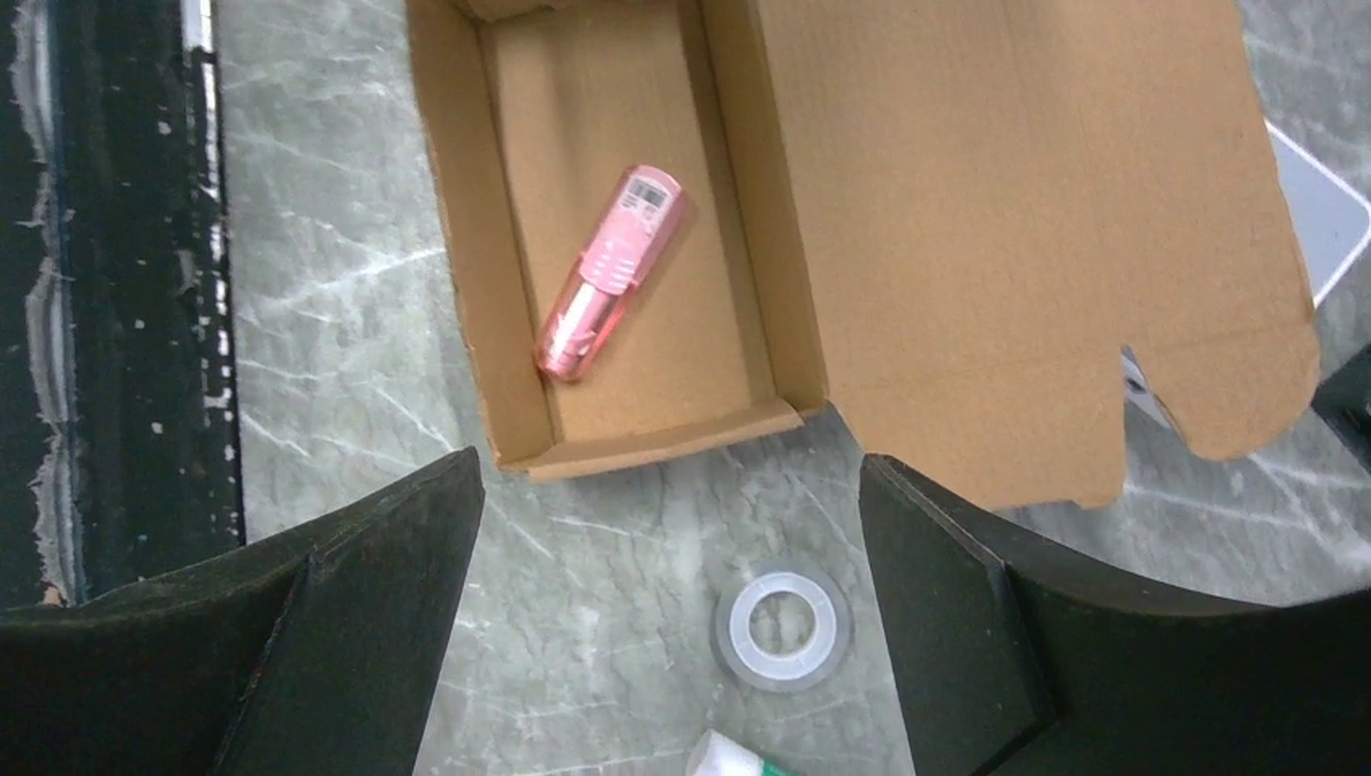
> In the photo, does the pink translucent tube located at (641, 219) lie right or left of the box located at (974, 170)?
left
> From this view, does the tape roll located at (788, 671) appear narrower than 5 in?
yep
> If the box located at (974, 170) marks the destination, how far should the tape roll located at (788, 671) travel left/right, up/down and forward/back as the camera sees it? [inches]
2.0 to the right, then 6.9 up, then 2.0 back
